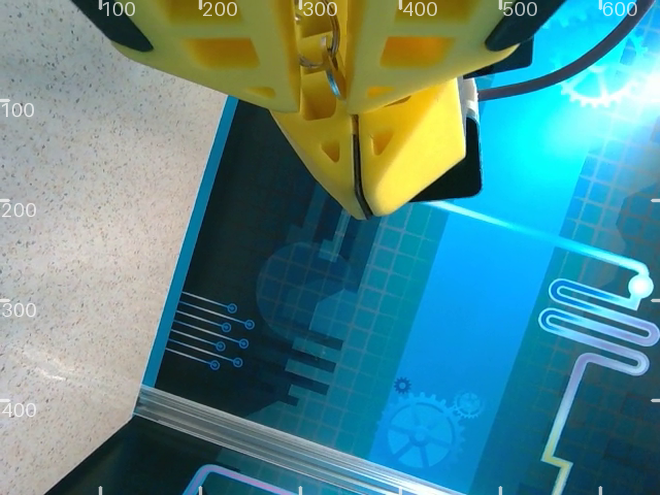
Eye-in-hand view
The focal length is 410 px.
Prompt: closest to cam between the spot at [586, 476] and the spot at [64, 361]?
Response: Between the spot at [64, 361] and the spot at [586, 476], the nearer to the camera turns out to be the spot at [64, 361].

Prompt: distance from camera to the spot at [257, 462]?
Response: From the lens, the spot at [257, 462] is about 69.7 cm away.

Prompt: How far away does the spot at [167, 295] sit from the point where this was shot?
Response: Along the camera's viewing axis, the spot at [167, 295] is 69.9 cm out.

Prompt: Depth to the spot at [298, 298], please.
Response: The distance between the lens and the spot at [298, 298] is 72.6 cm.

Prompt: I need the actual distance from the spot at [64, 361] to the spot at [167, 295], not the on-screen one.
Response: The straight-line distance between the spot at [64, 361] and the spot at [167, 295] is 27.1 cm.

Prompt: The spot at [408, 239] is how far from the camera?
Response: The camera is separated from the spot at [408, 239] by 70.8 cm.

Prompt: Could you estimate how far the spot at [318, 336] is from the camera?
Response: The spot at [318, 336] lies at roughly 72.6 cm from the camera.

